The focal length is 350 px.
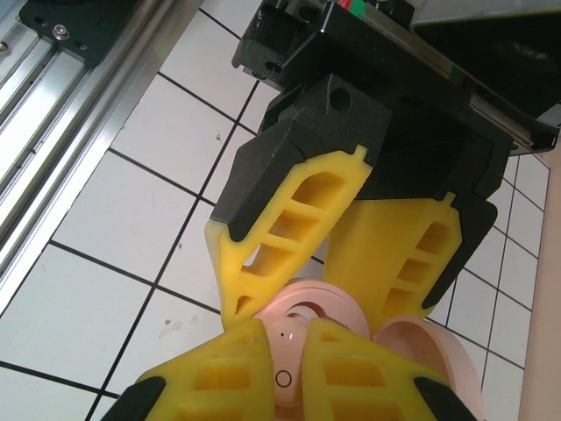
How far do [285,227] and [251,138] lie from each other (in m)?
0.322

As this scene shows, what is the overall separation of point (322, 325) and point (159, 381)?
0.039 m

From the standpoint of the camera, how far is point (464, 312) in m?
0.525

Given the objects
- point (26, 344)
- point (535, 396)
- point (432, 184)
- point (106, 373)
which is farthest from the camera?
point (535, 396)

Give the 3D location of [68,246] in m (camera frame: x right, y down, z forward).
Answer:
(-0.189, 0.028, 0.307)

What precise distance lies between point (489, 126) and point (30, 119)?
0.359m

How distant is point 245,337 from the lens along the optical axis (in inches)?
3.18

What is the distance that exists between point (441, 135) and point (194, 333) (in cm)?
31.0

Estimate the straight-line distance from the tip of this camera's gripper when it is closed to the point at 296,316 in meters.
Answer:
0.009

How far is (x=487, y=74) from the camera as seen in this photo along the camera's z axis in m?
0.081

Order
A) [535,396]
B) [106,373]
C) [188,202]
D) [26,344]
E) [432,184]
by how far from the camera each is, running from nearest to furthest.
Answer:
[432,184], [26,344], [106,373], [188,202], [535,396]

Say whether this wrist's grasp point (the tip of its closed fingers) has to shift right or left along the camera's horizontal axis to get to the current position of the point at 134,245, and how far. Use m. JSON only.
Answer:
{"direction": "left", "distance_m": 0.142}

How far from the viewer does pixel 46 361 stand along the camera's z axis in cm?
28.7

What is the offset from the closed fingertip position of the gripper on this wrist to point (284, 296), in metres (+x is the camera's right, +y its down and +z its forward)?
(-0.001, -0.011, 0.007)

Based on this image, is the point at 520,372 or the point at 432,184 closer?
the point at 432,184

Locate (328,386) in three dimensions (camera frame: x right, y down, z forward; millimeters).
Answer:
(9, 31, 61)

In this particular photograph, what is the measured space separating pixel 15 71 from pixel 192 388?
36.7 centimetres

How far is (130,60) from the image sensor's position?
35.5cm

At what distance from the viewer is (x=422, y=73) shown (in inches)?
3.46

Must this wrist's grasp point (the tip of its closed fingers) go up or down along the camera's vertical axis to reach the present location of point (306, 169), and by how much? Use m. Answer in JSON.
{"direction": "up", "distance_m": 0.045}

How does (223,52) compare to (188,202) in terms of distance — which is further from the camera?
(223,52)

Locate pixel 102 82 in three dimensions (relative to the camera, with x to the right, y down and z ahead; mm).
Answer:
(-176, -130, 340)

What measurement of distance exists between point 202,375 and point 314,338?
0.087 ft

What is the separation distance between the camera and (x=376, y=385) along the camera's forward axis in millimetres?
63

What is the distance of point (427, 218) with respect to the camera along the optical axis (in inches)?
3.91

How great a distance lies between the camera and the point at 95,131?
0.330 metres

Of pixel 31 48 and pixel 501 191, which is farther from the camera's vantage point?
pixel 501 191
